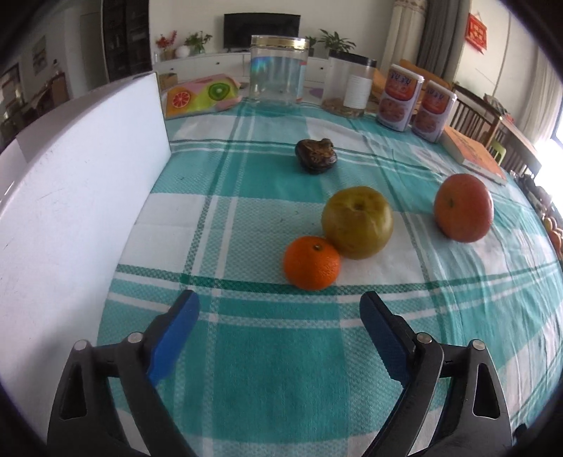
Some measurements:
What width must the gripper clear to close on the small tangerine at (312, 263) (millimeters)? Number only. 35
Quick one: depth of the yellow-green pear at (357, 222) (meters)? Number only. 0.121
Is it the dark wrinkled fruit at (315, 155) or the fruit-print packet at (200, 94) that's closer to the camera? dark wrinkled fruit
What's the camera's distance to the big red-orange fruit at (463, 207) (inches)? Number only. 5.5
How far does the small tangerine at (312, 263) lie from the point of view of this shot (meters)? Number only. 0.121
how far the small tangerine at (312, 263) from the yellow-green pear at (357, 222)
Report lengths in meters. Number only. 0.036
